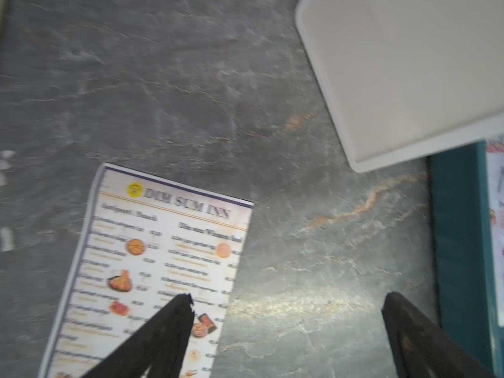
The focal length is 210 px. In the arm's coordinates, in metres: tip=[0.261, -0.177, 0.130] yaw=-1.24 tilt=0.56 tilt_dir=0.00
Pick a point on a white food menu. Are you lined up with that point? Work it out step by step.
White food menu: at (164, 232)
Spot straight below the gripper: (259, 247)
Error right in the picture: about -0.089 m
Error up in the picture: about 0.016 m
Picture right, in the arm's axes = (cos(yaw), sin(yaw)) = (cos(-1.24), sin(-1.24)) = (0.325, -0.946)
Picture up, in the arm's axes = (-sin(yaw), cos(yaw)) = (0.946, 0.325)
Move = error right * picture right + error up * picture up = -0.089 * (0.325, -0.946) + 0.016 * (0.946, 0.325) = (-0.014, 0.089) m
Target = tip + move = (0.261, -0.177) + (-0.014, 0.089) = (0.247, -0.088) m
Length of the move = sqrt((-0.014)^2 + 0.089^2) = 0.090 m
Lined up (within 0.02 m)? 0.090 >= 0.02, so no
